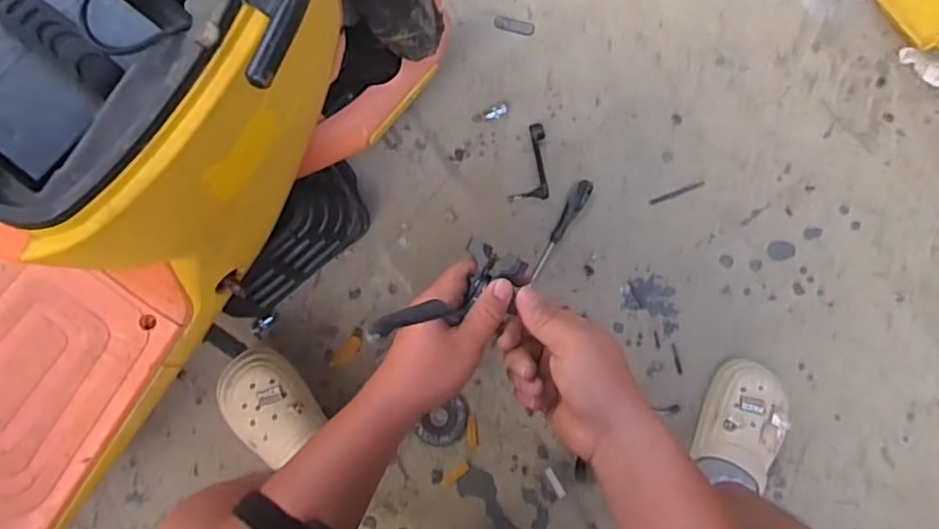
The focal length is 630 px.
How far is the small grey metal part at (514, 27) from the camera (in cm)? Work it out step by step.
Opposite edges: (493, 21), (534, 30)
True size ≈ 7.3 cm
Size in the image = √((534 - 493)² + (30 - 21)²) = 42 px
Distance = focal length · true size / size in the image = 630 · 7.3 / 42 = 109.5 cm
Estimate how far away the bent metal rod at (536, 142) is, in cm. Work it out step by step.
Opposite edges: (534, 123), (536, 199)
True size ≈ 12.6 cm
Size in the image = √((536 - 534)² + (199 - 123)²) = 76 px
Distance = focal length · true size / size in the image = 630 · 12.6 / 76 = 104.4 cm
